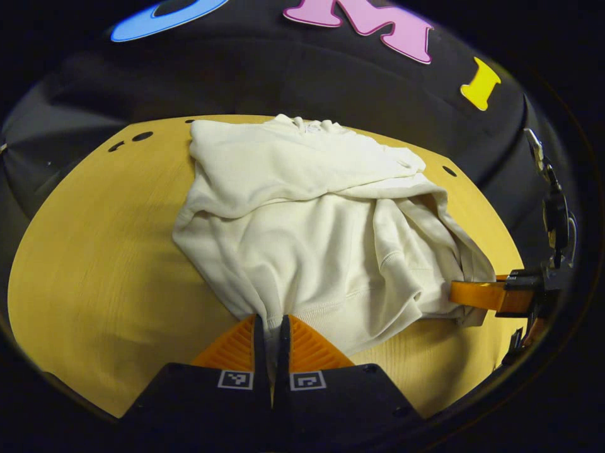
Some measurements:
how far is the spot at [183, 320] from the spot at [133, 339] in real life
Measure in millimeters. No need to be exact. Tell me briefly.
About 61 millimetres, straight-line.
Judging by depth only, is the spot at [421, 218] nearer to the viewer than the spot at [418, 250]? Yes or no?
no
Give me the depth of the spot at [183, 320]. Measure in millimeters. No need to be exact. Tell me briefly.
The spot at [183, 320] sits about 132 millimetres away.
what depth is the spot at [359, 103] at
Measure in millimeters. No need to be exact. Tell me briefly.
397 millimetres from the camera.
Range to the spot at [396, 261]? Measure in millimeters. No need to be exact. Tell me briefly.
177 millimetres, roughly.
Give me the range from the camera to the spot at [244, 256]. Measure in millimeters. No need to be exact. Tell me briefly.
Somewhere near 176 millimetres.
